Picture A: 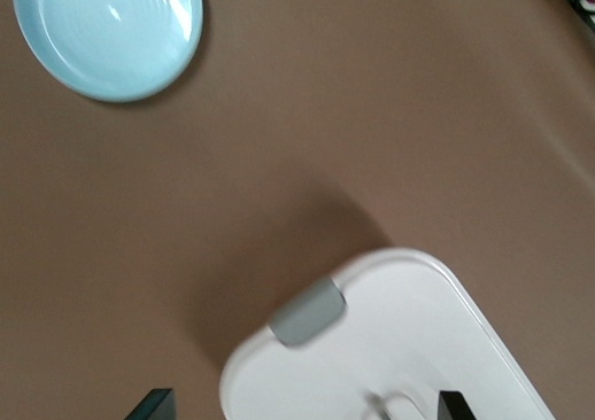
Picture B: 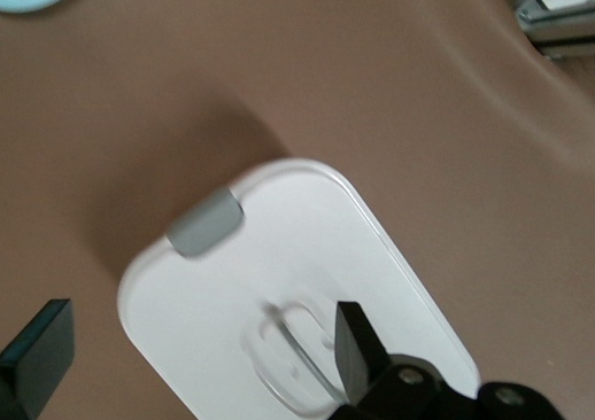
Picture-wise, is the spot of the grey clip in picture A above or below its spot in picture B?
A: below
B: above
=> A
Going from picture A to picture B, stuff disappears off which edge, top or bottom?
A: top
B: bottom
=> A
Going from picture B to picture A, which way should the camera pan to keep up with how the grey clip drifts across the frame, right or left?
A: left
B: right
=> B
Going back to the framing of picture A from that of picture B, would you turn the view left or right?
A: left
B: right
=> A
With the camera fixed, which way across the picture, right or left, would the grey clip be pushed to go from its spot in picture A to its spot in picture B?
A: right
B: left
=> B
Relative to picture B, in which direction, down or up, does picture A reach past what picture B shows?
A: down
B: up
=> B
